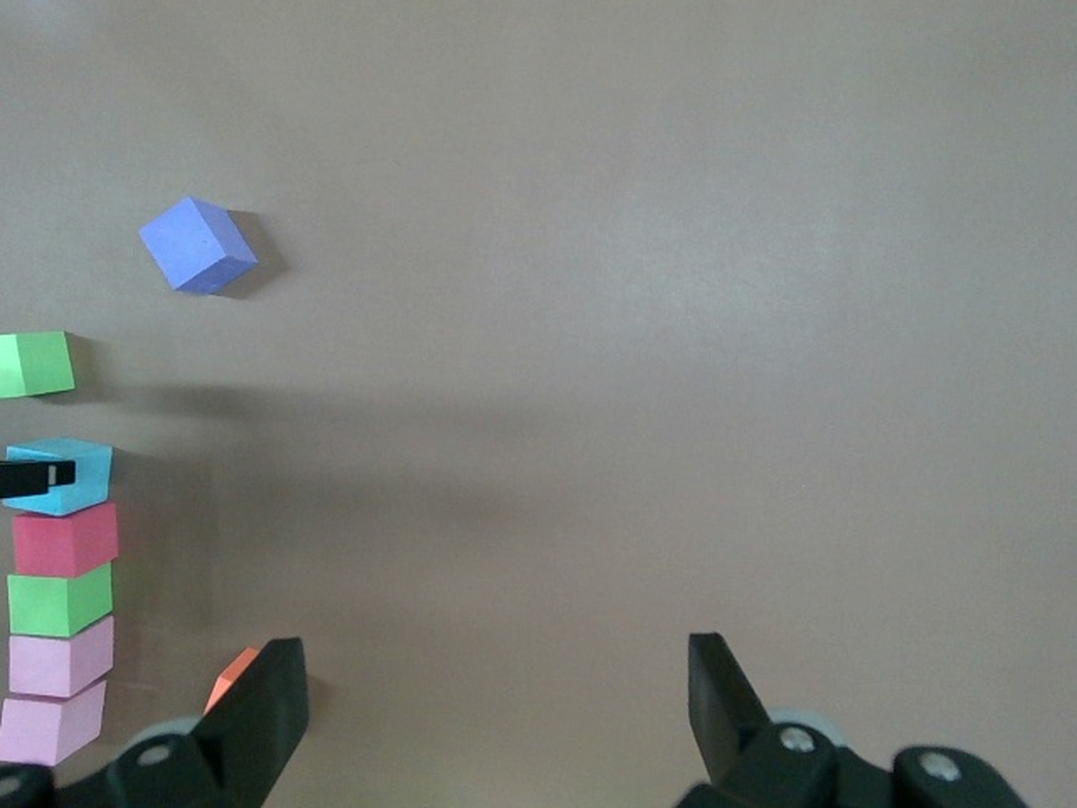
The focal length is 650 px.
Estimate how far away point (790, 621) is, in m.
0.646
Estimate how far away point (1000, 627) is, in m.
0.631
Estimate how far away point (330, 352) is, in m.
0.645
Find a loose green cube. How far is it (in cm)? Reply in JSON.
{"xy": [34, 364], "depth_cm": 61.2}
